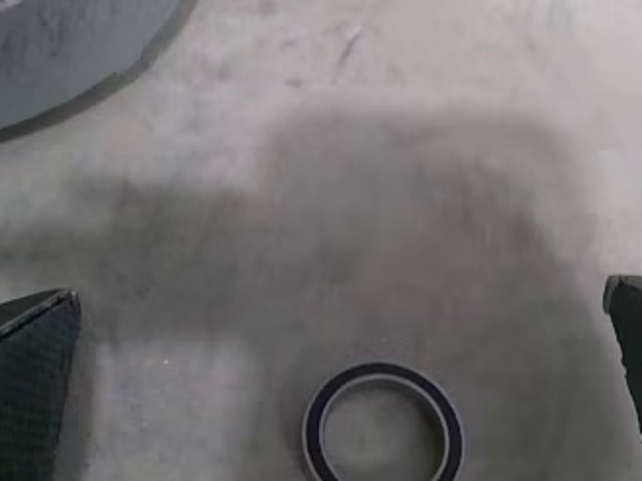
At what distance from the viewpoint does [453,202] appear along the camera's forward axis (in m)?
0.125

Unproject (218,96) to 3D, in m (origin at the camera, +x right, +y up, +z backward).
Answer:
(-0.017, 0.024, -0.129)

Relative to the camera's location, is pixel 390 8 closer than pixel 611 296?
No

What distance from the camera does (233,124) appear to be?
0.127 metres

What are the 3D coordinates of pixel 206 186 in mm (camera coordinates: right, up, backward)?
(-18, 8, -120)

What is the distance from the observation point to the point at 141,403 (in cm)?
10.2

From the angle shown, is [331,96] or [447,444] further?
[331,96]

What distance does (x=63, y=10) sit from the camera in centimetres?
10.7

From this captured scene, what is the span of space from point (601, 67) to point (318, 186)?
6.0 centimetres

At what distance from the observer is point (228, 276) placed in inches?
4.45

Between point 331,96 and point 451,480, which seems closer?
point 451,480

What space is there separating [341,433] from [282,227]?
33mm

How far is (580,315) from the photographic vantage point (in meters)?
0.117

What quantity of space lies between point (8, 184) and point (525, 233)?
8.0 cm

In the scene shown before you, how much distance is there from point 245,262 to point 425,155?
0.119 feet

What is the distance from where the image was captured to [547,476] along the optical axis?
0.338ft

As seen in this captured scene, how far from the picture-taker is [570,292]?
11.9 cm

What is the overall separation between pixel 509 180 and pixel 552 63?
29mm

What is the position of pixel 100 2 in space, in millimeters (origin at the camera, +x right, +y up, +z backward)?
(-32, 35, -111)

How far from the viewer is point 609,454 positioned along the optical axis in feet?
0.346

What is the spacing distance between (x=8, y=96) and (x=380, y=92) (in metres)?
0.061
